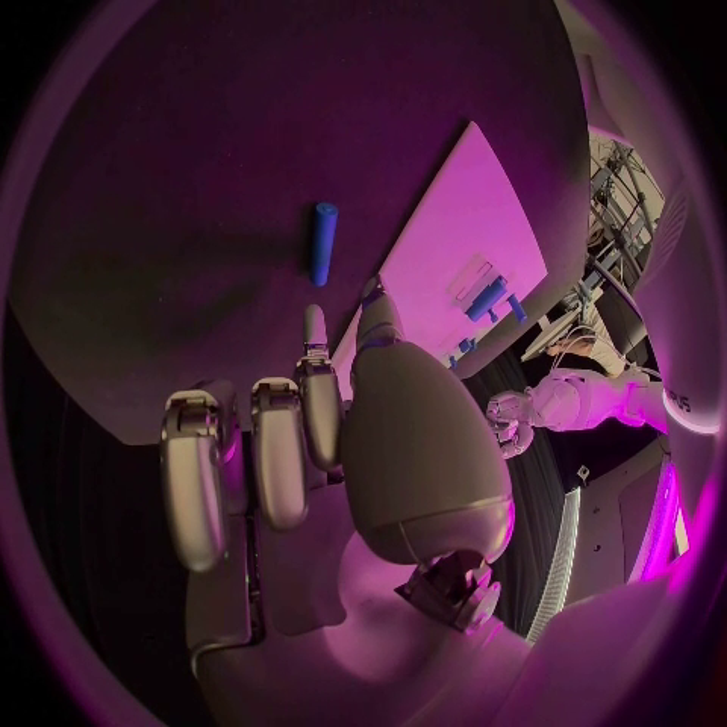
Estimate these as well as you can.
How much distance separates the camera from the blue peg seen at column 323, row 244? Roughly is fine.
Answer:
Maybe 124 mm.
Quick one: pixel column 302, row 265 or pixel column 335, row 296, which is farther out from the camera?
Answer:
That would be pixel column 335, row 296.
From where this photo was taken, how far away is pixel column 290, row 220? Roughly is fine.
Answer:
It's roughly 117 mm from the lens.
